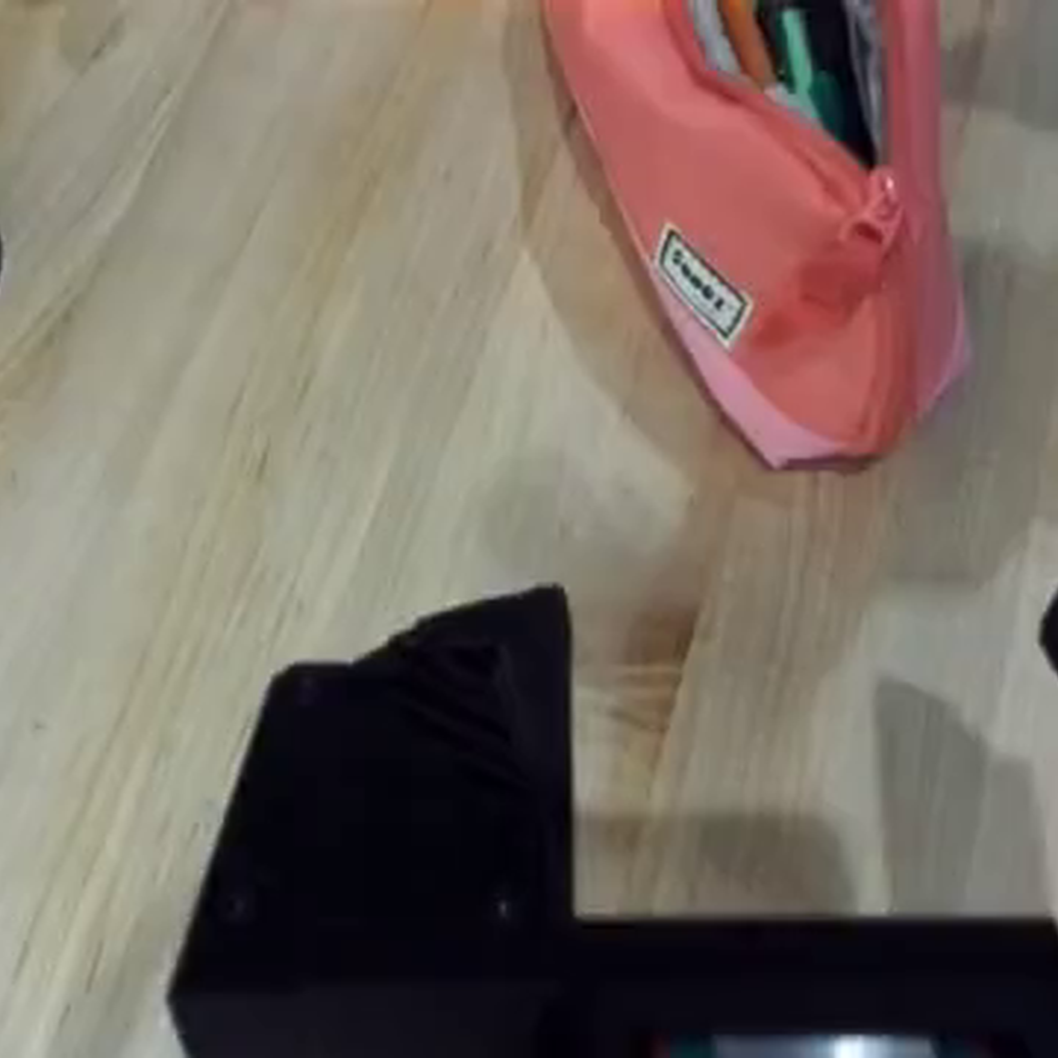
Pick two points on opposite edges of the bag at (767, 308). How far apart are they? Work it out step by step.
Actual size ≈ 11.0 cm
Endpoints: (746, 80), (782, 466)
Size in pixels = √((782 − 746)² + (466 − 80)²) = 388 px
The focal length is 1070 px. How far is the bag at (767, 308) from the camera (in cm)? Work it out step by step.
Depth = focal length × actual size / size in pixels = 1070 × 11.0 / 388 = 30.3 cm
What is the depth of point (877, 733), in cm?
31.2
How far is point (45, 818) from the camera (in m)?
0.307
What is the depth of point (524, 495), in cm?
33.7
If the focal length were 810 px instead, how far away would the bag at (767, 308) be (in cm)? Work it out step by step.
Depth = focal length × actual size / size in pixels = 810 × 11.0 / 388 = 23.0 cm
